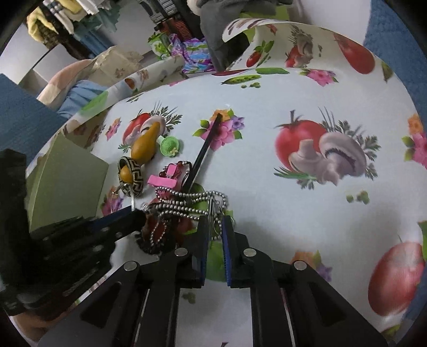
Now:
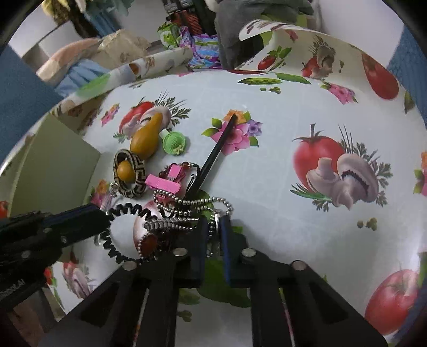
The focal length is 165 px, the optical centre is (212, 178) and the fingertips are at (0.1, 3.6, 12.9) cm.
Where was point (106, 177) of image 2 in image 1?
[115, 183]
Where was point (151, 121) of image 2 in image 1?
[149, 130]
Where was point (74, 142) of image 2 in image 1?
[83, 157]
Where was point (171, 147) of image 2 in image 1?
[167, 150]
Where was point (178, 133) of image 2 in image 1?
[172, 137]
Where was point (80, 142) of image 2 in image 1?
[89, 157]
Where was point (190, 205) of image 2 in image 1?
[186, 197]
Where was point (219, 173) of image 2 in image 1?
[209, 167]
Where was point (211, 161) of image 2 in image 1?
[201, 157]
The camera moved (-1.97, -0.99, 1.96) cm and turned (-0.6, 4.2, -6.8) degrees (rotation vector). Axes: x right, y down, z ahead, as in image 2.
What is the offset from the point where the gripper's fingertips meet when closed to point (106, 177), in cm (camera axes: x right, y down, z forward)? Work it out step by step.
In image 1: (115, 183)
Lens distortion: too large to triangulate
Depth ≈ 18.0 cm
Right of the camera ≈ -13.6 cm
Down from the camera ≈ -0.1 cm
Offset = (right, down, depth) − fingertips = (-13.6, -0.1, 18.0) − (0.1, 3.6, 12.9) = (-13.7, -3.7, 5.1) cm
Between the fingers? no
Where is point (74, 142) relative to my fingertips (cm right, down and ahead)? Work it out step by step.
In image 1: (83, 157)
Lens distortion: too large to triangulate
Depth ≈ 15.7 cm
Right of the camera ≈ -18.4 cm
Down from the camera ≈ -4.7 cm
Offset = (right, down, depth) − fingertips = (-18.4, -4.7, 15.7) − (0.1, 3.6, 12.9) = (-18.5, -8.3, 2.8) cm
Between the fingers? no
